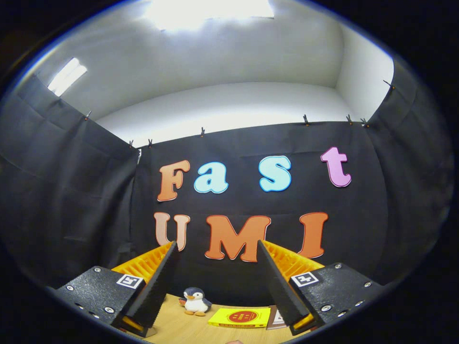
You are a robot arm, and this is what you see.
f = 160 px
The distance from the camera to point (315, 79) is 1.583 meters.
The distance from the camera to point (219, 283) is 0.674 meters.
The distance from the camera to point (150, 191) is 1.099 meters.
The distance from the camera to point (341, 110) is 1.363 meters.
The distance from the camera to point (166, 186) is 1.069 meters.
